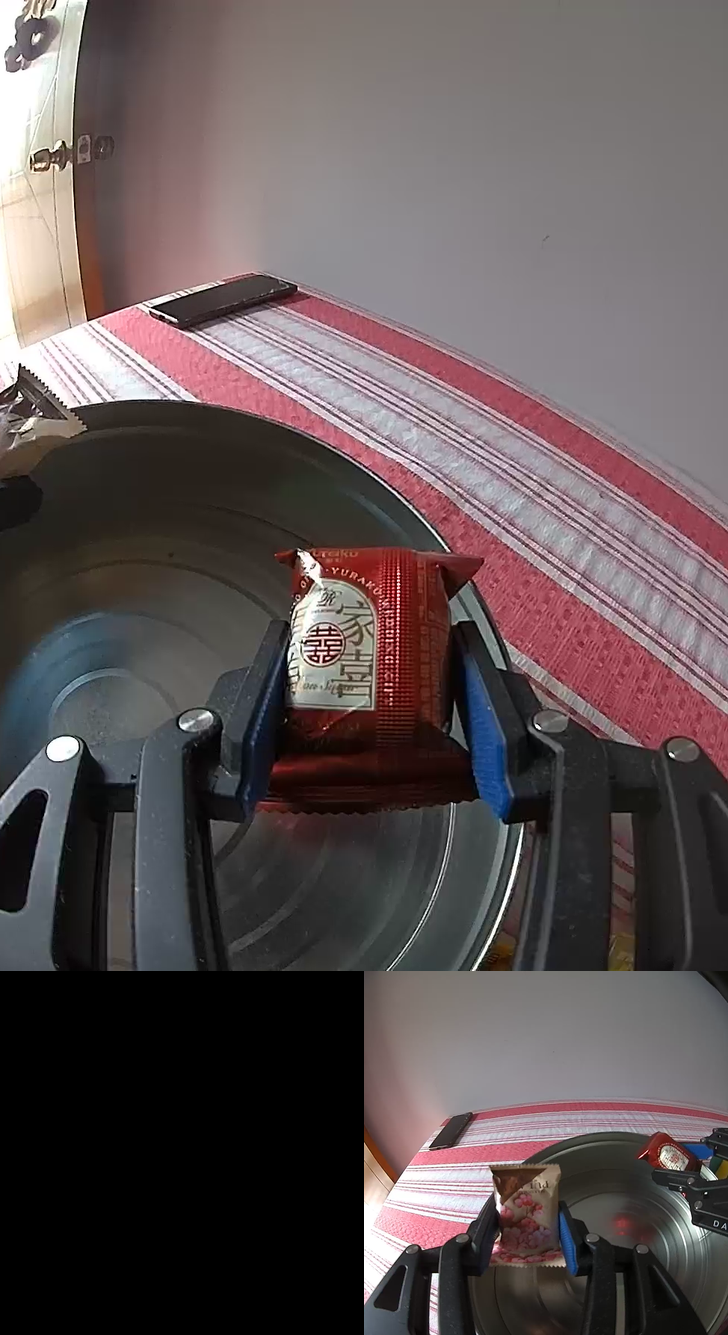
- line length the dark phone at column 451, row 1131 to the beige snack packet at column 527, row 1212: 36.1 cm.
- depth at the dark phone at column 451, row 1131: 36.7 cm.
- the beige snack packet at column 527, row 1212 z-depth: 9.3 cm.
